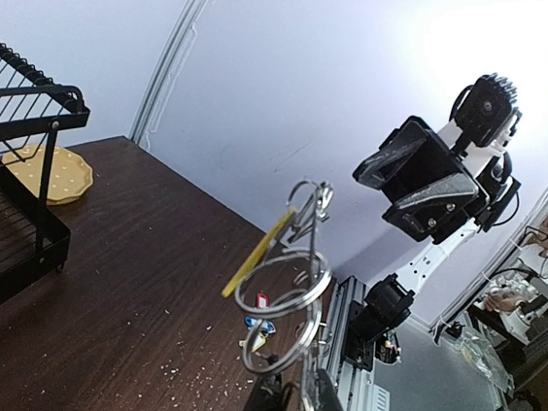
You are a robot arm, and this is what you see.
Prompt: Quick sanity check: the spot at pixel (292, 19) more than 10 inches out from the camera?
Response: yes

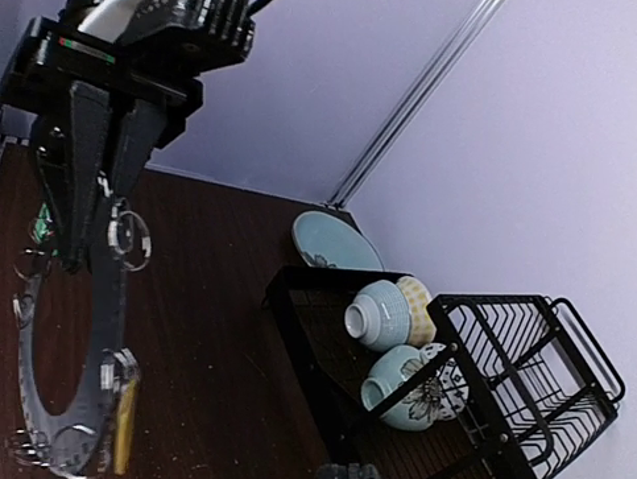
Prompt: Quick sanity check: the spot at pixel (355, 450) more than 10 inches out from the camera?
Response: yes

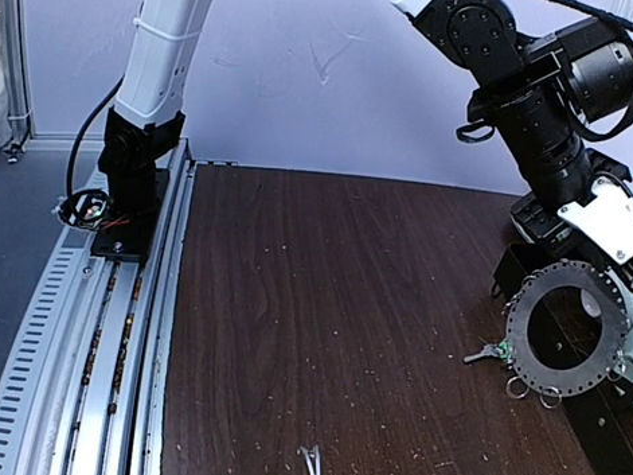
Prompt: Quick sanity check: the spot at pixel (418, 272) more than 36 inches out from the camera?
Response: no

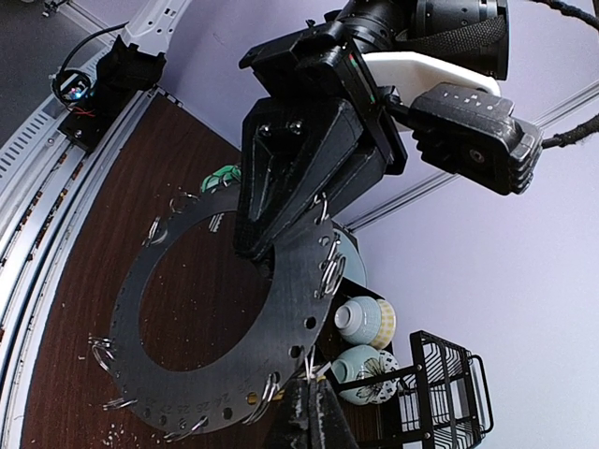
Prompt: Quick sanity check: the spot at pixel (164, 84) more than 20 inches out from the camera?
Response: yes

